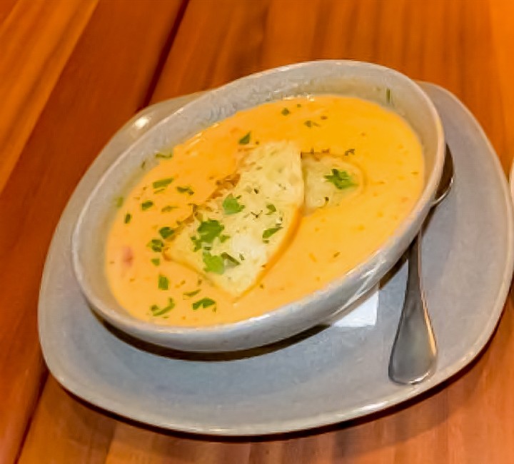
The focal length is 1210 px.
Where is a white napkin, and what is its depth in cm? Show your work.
Location: (359, 312)
Opposite edges: (332, 326), (378, 300)
Size in pixels = sqrt((378 - 332)^2 + (326 - 300)^2) = 53 px
Real size ≈ 2.8 cm
Distance = focal length * real size / size in pixels = 1210 * 2.8 / 53 = 63.9 cm
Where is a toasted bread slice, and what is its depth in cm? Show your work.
Location: (244, 219)
Opposite edges: (203, 273), (298, 149)
Size in pixels = sqrt((298 - 203)^2 + (273 - 149)^2) = 156 px
Real size ≈ 8.6 cm
Distance = focal length * real size / size in pixels = 1210 * 8.6 / 156 = 66.7 cm
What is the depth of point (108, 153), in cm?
80.0
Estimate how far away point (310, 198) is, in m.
0.68
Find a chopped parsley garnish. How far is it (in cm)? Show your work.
Location: (340, 179)
Opposite edges: (325, 175), (355, 184)
Size in pixels = sqrt((355 - 325)^2 + (184 - 175)^2) = 31 px
Real size ≈ 1.7 cm
Distance = focal length * real size / size in pixels = 1210 * 1.7 / 31 = 66.4 cm
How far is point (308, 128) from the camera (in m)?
0.75
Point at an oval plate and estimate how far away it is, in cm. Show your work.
Location: (313, 358)
Opposite edges: (60, 380), (513, 255)
Size in pixels = sqrt((513 - 60)^2 + (380 - 255)^2) = 470 px
Real size ≈ 25.1 cm
Distance = focal length * real size / size in pixels = 1210 * 25.1 / 470 = 64.6 cm
